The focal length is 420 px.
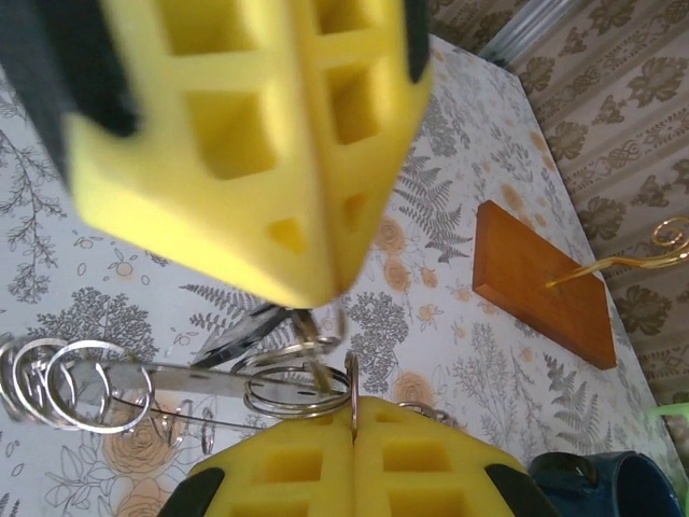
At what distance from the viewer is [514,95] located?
69.1 centimetres

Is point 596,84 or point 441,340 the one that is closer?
point 441,340

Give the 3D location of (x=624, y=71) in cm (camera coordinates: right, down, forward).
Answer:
(40.2, -27.0, 60.2)

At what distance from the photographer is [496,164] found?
56.1 centimetres

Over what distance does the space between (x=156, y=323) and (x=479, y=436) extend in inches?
10.64

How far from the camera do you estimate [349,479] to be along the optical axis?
61 millimetres

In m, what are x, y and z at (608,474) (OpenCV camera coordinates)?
(0.183, 0.151, 0.291)

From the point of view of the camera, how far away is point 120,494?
21.2 centimetres

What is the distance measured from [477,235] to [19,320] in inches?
15.98

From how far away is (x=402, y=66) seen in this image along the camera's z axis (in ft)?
0.198

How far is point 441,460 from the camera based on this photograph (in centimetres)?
6.9

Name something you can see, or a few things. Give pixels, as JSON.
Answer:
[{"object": "keyring", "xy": [296, 390]}, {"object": "keys", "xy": [242, 336]}]

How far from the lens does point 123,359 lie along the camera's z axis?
237 mm

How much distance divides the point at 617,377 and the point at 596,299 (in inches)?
3.74

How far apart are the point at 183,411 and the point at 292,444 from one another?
201mm

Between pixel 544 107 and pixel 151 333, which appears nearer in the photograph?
pixel 151 333

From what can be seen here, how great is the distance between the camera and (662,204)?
55.1 cm

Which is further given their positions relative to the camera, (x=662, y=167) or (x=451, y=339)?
(x=662, y=167)
